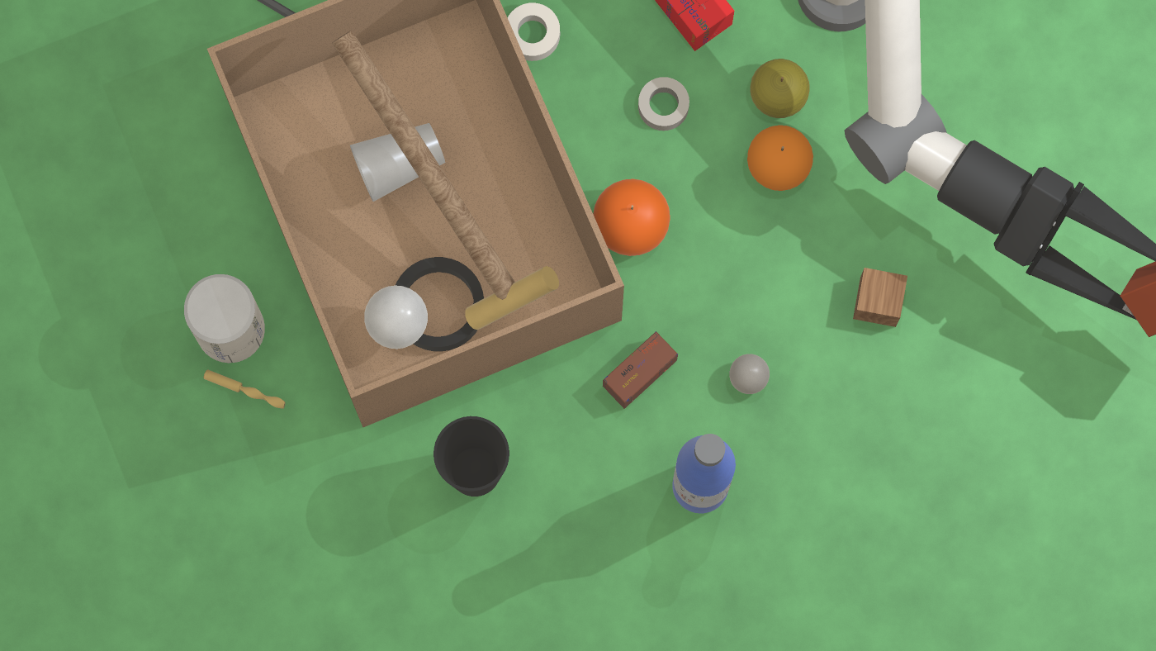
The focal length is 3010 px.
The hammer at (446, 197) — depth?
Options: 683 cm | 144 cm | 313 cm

313 cm

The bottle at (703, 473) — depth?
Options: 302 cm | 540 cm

302 cm

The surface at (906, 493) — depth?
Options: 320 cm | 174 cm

320 cm

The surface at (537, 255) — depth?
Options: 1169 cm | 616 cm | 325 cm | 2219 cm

325 cm

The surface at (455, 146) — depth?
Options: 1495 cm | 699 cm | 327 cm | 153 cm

327 cm

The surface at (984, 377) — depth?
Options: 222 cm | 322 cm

322 cm

